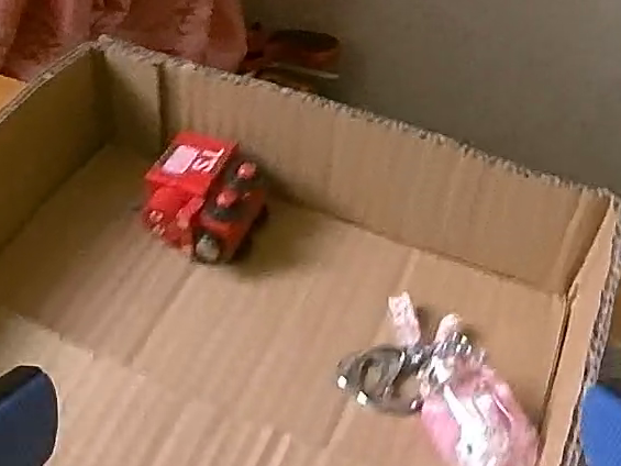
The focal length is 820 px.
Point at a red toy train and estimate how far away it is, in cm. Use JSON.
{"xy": [207, 191], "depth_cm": 34.7}
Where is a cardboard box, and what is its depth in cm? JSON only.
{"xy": [213, 464], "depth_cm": 28.6}
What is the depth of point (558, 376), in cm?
31.3
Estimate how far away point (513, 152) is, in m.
0.97
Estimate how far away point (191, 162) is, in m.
0.36
